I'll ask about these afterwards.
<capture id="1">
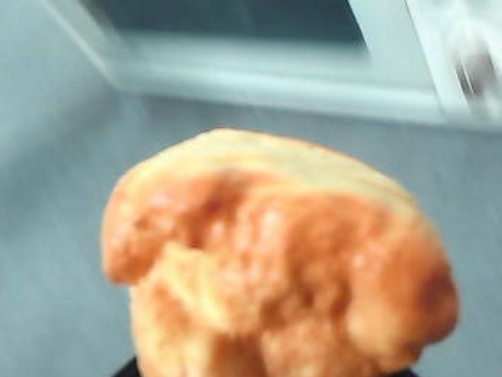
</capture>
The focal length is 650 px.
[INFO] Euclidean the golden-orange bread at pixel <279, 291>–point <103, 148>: 489 mm
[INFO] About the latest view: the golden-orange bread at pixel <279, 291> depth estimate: 81 mm
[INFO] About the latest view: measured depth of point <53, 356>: 452 mm
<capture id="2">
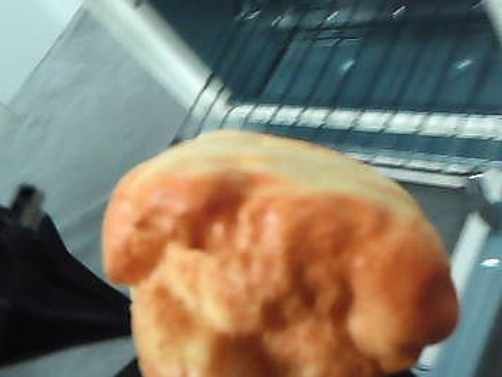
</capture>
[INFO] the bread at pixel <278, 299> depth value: 80 mm
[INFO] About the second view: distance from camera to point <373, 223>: 84 mm
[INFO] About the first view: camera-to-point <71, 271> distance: 489 mm
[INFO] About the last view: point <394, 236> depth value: 83 mm
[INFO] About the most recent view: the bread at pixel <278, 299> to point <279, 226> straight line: 9 mm
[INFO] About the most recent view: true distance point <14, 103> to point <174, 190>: 902 mm
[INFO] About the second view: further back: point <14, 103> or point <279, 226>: point <14, 103>
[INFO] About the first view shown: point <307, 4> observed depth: 362 mm
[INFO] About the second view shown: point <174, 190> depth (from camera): 83 mm
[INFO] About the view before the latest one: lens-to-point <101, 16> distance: 500 mm
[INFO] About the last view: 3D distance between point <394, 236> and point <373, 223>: 3 mm
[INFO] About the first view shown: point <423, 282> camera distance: 83 mm
